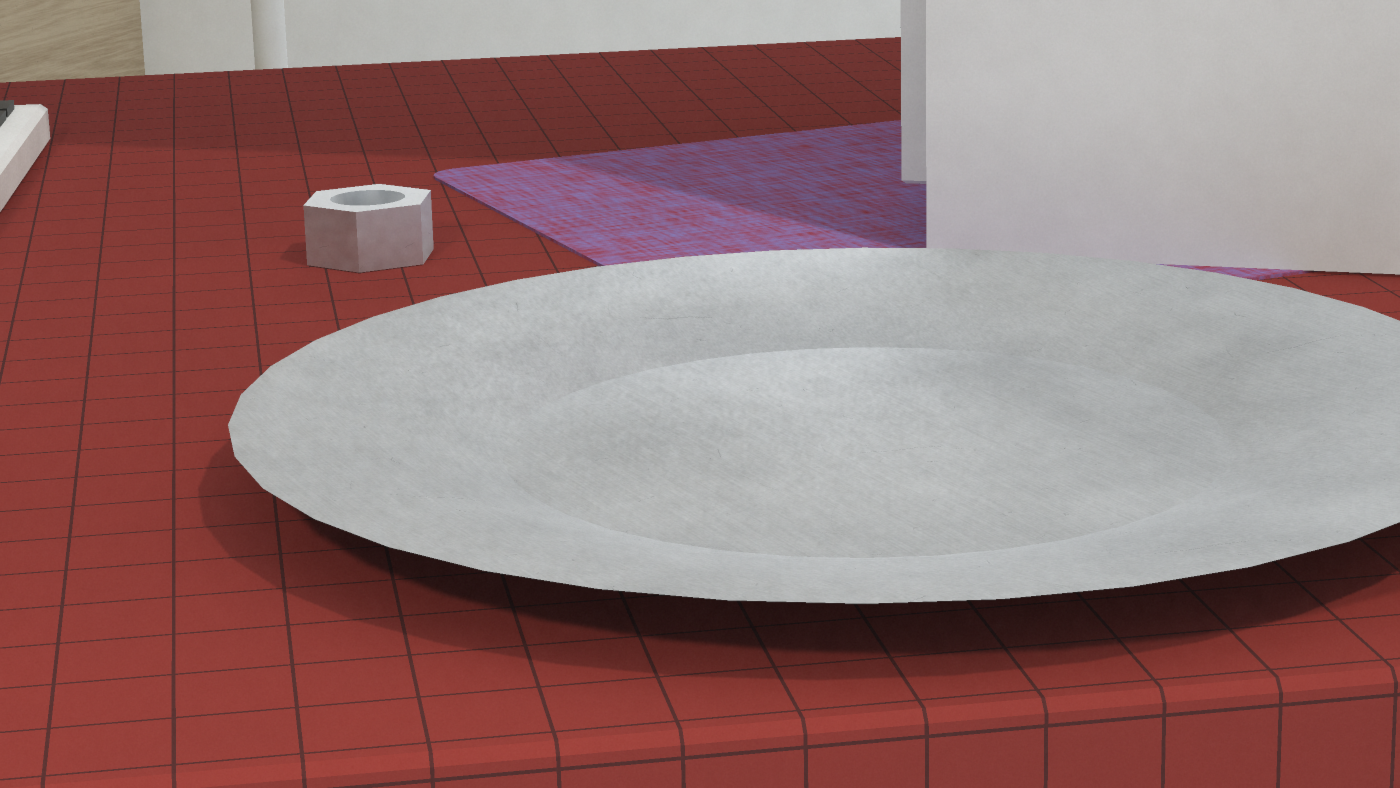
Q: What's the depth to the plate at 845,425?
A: 24.8 inches
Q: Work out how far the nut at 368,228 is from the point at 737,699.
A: 13.0 inches
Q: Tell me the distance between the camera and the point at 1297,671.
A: 19.6 inches
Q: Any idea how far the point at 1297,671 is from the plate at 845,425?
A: 6.0 inches
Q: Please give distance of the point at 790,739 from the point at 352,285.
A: 13.0 inches
